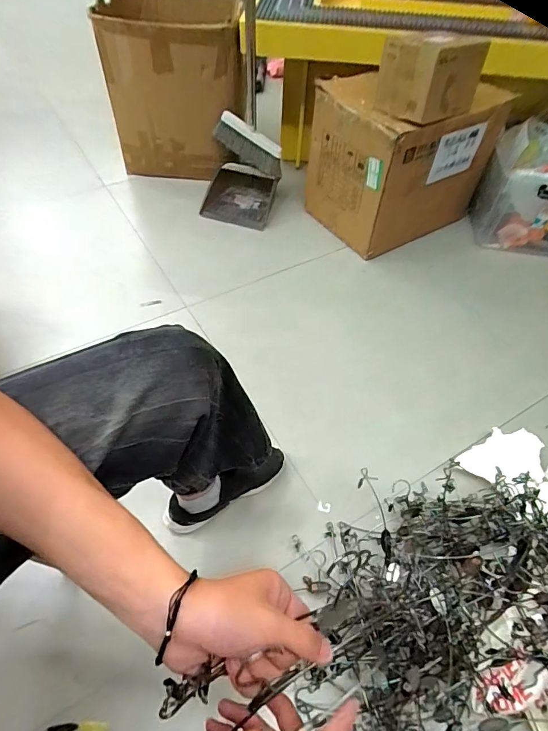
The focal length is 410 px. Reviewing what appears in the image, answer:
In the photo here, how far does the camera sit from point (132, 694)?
69.1cm

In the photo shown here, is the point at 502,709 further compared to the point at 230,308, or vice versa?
the point at 230,308

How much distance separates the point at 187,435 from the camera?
436 mm

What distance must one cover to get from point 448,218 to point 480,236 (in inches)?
5.22

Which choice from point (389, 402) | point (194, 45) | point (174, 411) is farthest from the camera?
point (194, 45)

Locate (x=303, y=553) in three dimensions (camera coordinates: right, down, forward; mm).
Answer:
(59, 378, 820)

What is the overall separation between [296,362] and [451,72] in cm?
88.3

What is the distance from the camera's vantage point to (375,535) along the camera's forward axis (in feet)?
2.82

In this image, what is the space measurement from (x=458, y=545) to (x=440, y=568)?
6.9 centimetres

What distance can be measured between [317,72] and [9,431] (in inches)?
68.11

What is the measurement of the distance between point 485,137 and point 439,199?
22.2cm

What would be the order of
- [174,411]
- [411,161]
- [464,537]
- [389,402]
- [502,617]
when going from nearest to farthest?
1. [174,411]
2. [502,617]
3. [464,537]
4. [389,402]
5. [411,161]

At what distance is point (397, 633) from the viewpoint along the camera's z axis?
634 millimetres

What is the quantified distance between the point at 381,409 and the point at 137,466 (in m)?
0.75

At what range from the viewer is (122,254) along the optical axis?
4.656 ft

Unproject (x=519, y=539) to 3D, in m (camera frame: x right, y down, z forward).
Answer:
(0.393, 0.280, 0.659)

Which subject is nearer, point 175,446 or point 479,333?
point 175,446

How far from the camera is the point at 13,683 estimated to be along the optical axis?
70.0cm

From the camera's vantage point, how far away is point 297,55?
58.29 inches

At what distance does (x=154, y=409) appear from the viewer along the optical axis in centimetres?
40.7

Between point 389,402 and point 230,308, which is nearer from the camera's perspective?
point 389,402

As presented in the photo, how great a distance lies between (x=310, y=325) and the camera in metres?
1.26

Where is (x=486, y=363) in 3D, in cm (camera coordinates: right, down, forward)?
(60.9, -0.5, 118.8)
